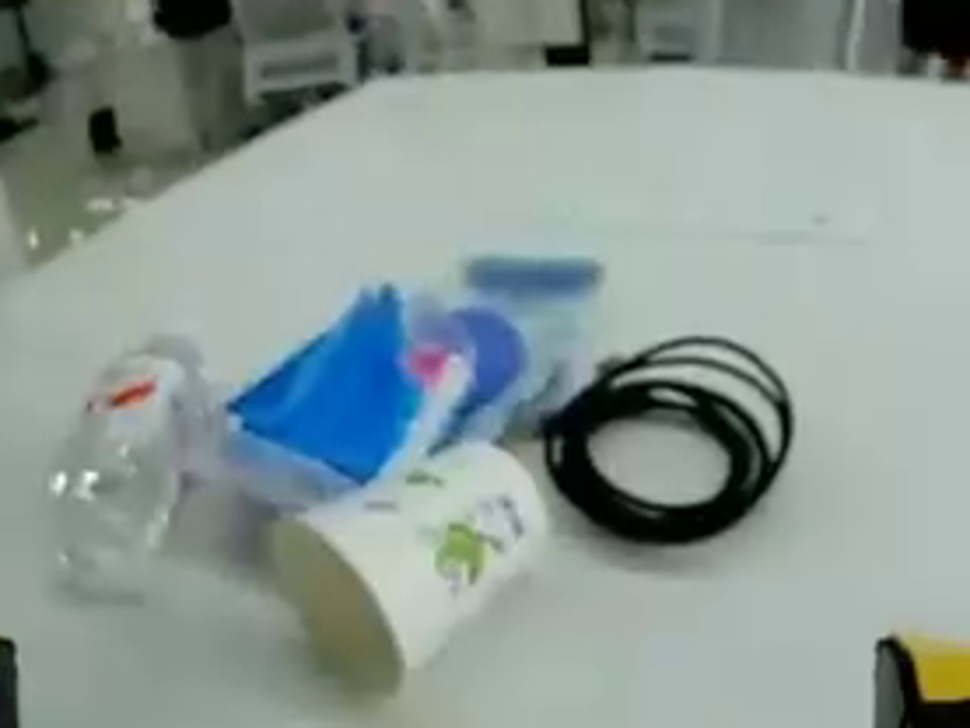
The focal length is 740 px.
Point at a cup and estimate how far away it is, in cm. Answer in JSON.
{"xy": [404, 558], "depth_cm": 21.6}
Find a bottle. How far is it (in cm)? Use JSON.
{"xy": [117, 477], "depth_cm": 30.6}
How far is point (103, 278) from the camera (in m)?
0.62
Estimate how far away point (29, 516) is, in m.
0.34
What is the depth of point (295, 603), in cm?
25.1
